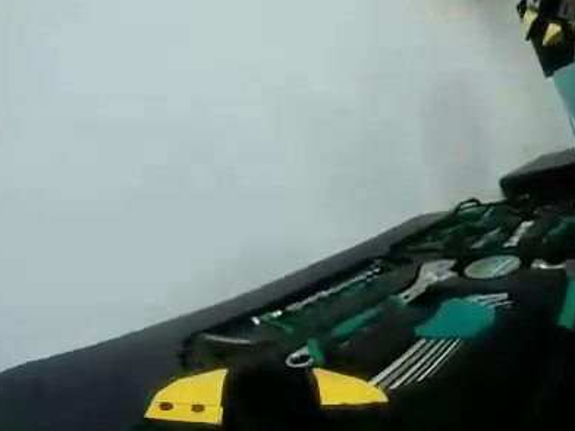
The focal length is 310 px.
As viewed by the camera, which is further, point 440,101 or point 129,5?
point 440,101

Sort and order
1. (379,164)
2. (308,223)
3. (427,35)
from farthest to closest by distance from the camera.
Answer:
(427,35) → (379,164) → (308,223)

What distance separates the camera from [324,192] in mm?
686

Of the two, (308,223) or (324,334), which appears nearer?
(324,334)

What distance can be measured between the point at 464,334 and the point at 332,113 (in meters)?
0.656

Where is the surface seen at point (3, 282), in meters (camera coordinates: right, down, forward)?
(-0.476, 0.105, 0.352)

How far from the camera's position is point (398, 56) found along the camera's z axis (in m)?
0.901

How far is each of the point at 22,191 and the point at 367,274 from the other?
553mm

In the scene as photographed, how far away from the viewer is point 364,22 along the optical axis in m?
0.850

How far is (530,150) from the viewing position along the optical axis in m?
1.425

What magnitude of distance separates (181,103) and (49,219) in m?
0.324

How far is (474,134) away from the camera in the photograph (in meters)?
1.074

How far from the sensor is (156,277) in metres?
0.495

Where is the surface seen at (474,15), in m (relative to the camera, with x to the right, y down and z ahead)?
(1.150, -1.225, 1.344)

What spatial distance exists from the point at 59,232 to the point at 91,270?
8.7cm

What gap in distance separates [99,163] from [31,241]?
0.182m

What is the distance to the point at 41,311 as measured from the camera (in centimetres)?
38.4

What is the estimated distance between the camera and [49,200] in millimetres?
413

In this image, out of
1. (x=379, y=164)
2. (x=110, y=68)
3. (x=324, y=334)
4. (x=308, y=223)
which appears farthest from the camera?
(x=379, y=164)

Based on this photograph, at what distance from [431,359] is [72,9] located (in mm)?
811

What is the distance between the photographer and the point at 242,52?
0.627 meters

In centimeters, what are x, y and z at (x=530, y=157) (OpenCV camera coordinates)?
(143.4, -36.2, 140.2)
